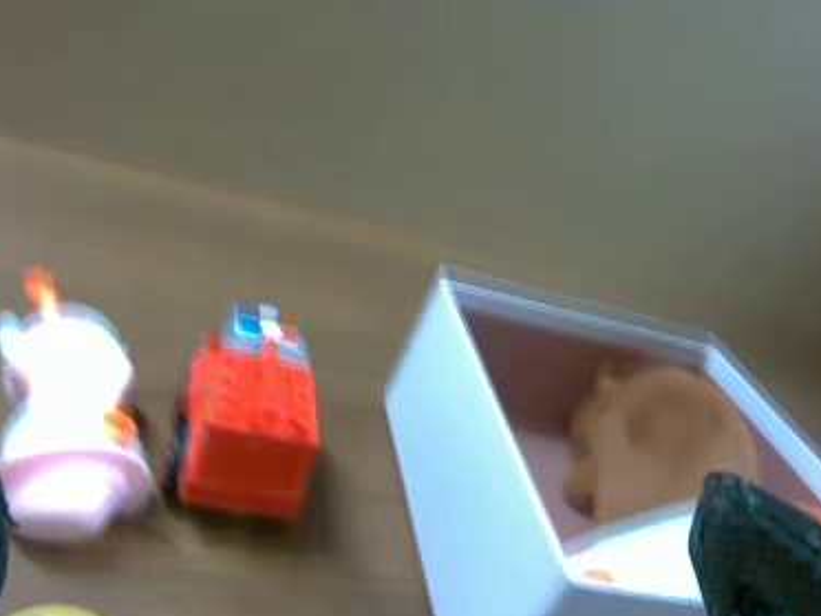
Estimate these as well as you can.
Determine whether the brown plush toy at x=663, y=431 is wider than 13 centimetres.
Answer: no
